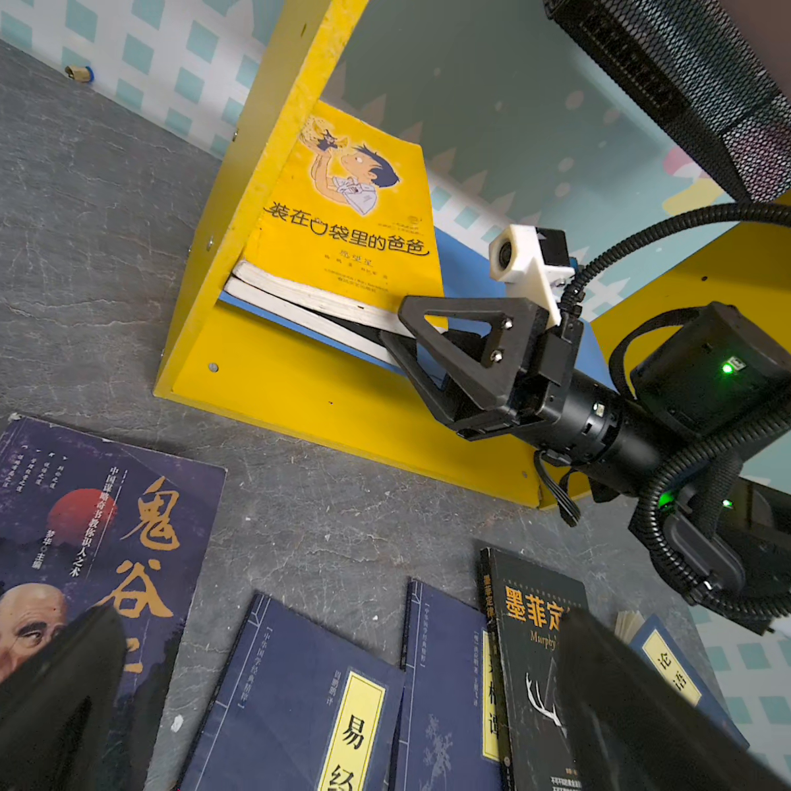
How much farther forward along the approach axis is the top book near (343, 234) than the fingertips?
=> 25.2 centimetres
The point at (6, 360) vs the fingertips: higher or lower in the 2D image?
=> higher
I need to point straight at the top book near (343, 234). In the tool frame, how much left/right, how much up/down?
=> right by 0.9 centimetres, up by 3.6 centimetres
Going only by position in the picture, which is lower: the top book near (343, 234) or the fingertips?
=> the fingertips
